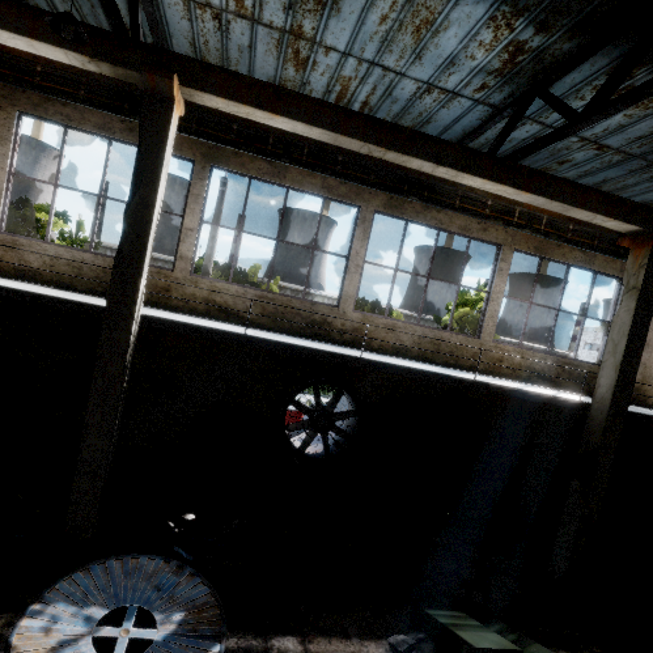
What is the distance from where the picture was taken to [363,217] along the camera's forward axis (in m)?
10.7

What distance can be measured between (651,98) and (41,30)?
10032 millimetres

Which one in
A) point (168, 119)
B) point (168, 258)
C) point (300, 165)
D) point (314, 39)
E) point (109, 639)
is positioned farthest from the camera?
point (168, 258)

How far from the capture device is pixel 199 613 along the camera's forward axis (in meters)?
4.60

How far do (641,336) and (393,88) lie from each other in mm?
7320

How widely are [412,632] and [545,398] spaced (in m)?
5.57

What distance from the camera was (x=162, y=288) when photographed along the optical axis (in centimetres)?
976

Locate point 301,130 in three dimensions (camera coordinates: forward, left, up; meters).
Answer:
(7.49, 0.46, 3.44)

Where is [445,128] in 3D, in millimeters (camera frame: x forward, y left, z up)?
(9973, -2728, 4562)

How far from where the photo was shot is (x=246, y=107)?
23.2 feet

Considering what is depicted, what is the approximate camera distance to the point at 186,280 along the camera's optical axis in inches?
388

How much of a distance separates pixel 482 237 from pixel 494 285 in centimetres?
135

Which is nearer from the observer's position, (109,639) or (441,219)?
(109,639)

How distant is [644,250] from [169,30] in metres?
10.6

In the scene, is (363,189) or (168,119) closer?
(168,119)

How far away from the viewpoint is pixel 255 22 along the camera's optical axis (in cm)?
767

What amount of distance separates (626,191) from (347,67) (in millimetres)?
8088

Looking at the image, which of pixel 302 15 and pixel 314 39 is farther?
pixel 314 39

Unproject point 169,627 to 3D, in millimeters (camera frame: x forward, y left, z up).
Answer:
(4345, 1703, -3248)

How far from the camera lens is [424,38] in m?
7.26

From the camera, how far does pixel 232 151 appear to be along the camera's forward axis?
32.5 ft

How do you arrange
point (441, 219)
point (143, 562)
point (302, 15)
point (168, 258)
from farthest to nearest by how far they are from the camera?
point (168, 258) → point (441, 219) → point (302, 15) → point (143, 562)

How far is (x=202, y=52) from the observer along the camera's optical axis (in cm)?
887
